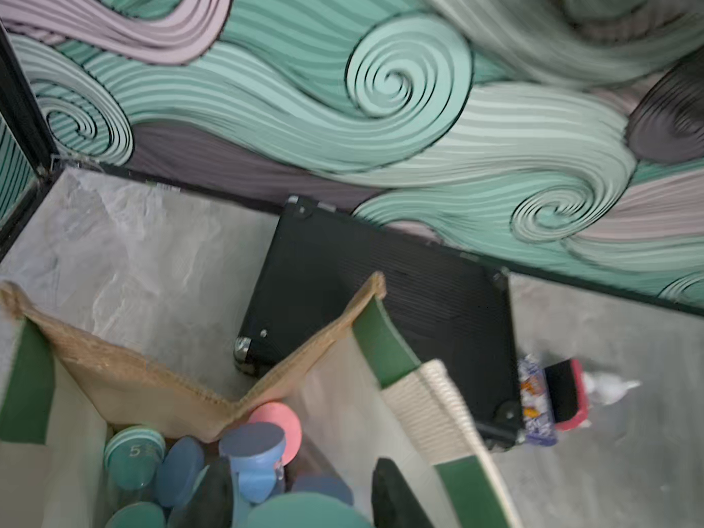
Between point (x=493, y=423) and point (x=509, y=523), the one lying at greater depth is point (x=493, y=423).
Depth-wise, of point (x=668, y=475) and point (x=186, y=480), the nearer is point (x=186, y=480).
In this image, point (x=697, y=142) is behind point (x=195, y=94) by roughly 7 centimetres.
From the lens, point (x=684, y=483) is about 47 centimetres away.
The real-world distance between point (x=684, y=483) and point (x=186, y=480) is approximately 57 centimetres.
